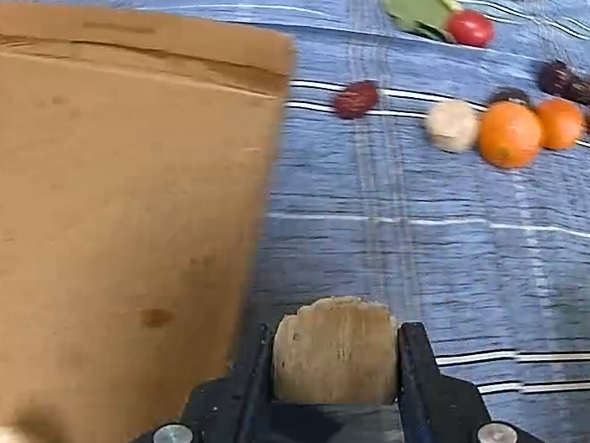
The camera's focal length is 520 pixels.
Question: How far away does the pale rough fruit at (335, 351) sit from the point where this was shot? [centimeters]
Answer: 10.3 centimeters

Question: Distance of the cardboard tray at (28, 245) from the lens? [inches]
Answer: 7.8 inches

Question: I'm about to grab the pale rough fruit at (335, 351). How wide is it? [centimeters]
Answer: 2.6 centimeters

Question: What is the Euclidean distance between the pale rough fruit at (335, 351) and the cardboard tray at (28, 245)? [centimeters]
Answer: 16.7 centimeters

